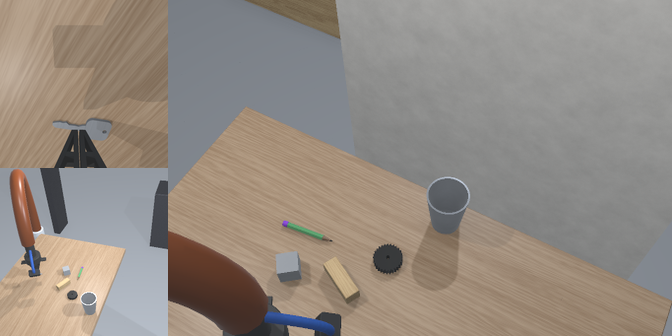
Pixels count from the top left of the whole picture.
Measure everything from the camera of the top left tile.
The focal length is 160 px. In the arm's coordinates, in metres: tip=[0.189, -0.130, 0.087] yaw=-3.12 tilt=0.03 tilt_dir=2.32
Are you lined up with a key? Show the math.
Key: pixel (90, 127)
Spot straight below the gripper: (77, 114)
Offset right in the image ≈ 0.013 m
Offset up in the image ≈ -0.013 m
Image right, in the arm's axes = (cos(yaw), sin(yaw)) = (cos(-3.12), sin(-3.12)) = (-1.000, -0.022)
Image up, in the arm's axes = (-sin(yaw), cos(yaw)) = (0.022, -1.000)
Move = offset right × image right + offset up × image up = 0.013 × (-1.000, -0.022) + (-0.013) × (0.022, -1.000) = (-0.013, 0.013) m
New position = tip + move = (0.189, -0.130) + (-0.013, 0.013) = (0.176, -0.117) m
Distance to move = √((-0.013)² + 0.013²) = 0.018 m
Lined up (within 0.02 m)? 0.018 < 0.02, so yes
